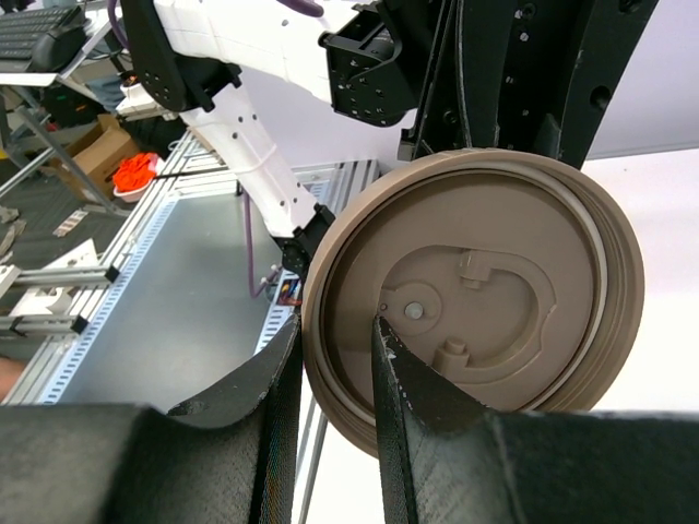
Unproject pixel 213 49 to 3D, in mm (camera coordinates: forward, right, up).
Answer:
(369, -118, 188)

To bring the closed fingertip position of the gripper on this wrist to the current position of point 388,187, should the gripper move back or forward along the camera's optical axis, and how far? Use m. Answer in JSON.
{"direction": "back", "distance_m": 0.023}

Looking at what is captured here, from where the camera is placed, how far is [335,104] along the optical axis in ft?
1.065

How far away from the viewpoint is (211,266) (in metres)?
0.810

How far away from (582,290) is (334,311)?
0.287 ft

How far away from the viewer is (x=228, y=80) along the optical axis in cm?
44.7

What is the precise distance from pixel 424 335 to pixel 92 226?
3037 mm

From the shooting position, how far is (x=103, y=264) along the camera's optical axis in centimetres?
89.1

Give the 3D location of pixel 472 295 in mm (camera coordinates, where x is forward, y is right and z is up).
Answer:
(152, 44, -10)

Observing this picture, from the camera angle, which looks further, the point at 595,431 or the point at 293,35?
the point at 293,35

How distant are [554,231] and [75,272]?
3.166ft

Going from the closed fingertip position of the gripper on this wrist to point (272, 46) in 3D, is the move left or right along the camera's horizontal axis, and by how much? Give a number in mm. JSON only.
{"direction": "left", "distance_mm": 56}

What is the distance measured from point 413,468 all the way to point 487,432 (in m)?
0.032

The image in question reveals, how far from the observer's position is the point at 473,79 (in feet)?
0.546

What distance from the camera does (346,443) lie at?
520 mm

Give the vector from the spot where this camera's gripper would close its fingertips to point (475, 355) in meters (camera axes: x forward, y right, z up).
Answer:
(0.011, 0.051, -0.013)

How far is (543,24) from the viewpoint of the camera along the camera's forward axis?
170 mm

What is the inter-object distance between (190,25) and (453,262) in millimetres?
340

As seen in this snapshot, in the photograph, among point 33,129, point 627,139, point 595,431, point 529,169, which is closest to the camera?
point 595,431

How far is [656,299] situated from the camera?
0.520 metres

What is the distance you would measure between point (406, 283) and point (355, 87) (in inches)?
8.00

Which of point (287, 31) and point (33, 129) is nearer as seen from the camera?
point (287, 31)

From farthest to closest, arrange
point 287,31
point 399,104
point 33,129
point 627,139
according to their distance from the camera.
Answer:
1. point 33,129
2. point 627,139
3. point 287,31
4. point 399,104

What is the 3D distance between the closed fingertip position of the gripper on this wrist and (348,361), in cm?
1.4

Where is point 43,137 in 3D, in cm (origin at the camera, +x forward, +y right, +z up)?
(248.5, -180.0, 75.7)

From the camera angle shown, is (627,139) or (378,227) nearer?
(378,227)

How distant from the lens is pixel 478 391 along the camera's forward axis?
0.161m
